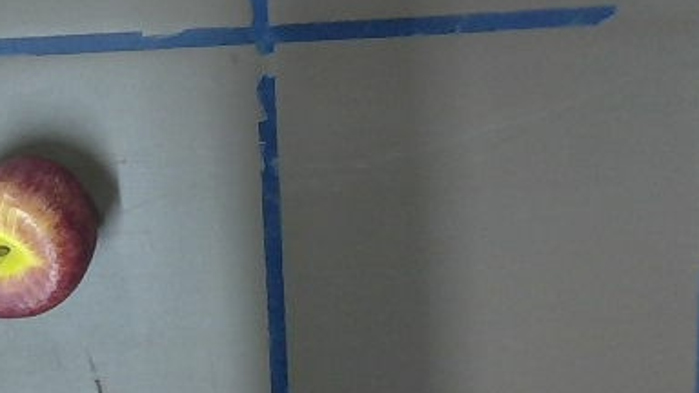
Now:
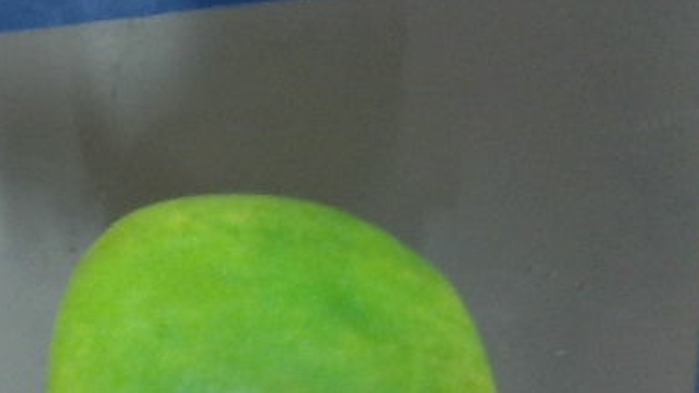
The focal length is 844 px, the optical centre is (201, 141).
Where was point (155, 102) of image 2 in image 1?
out of view
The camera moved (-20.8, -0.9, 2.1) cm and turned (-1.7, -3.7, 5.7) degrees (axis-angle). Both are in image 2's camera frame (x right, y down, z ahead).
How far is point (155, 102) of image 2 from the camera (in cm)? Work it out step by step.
In image 1: out of view, so can't triangulate
Depth by eye ≈ 18.4 cm
